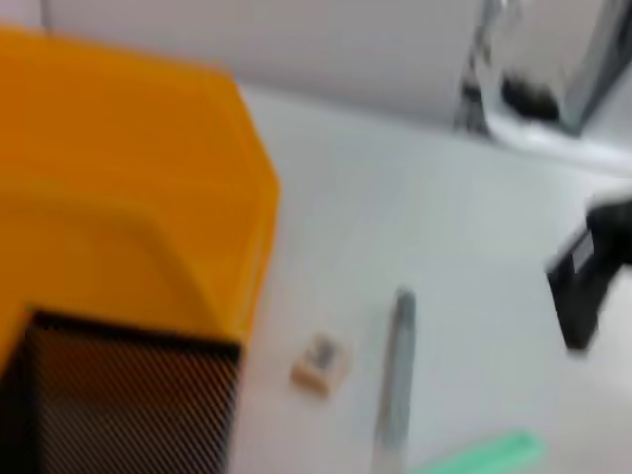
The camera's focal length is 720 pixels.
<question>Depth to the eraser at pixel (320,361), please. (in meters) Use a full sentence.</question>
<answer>The camera sees the eraser at pixel (320,361) at a depth of 0.358 meters.</answer>
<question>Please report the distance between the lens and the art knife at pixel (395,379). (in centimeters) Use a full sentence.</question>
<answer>The art knife at pixel (395,379) lies at roughly 35.5 centimeters from the camera.</answer>
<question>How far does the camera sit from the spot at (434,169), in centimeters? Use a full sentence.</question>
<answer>The range from the camera to the spot at (434,169) is 52.2 centimeters.</answer>
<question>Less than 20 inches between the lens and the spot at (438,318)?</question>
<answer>Yep.</answer>
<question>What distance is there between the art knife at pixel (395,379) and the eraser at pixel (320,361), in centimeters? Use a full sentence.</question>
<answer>The art knife at pixel (395,379) and the eraser at pixel (320,361) sit about 3.8 centimeters from each other.</answer>
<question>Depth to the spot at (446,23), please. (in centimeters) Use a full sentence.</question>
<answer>In camera coordinates, the spot at (446,23) has a depth of 66.5 centimeters.</answer>
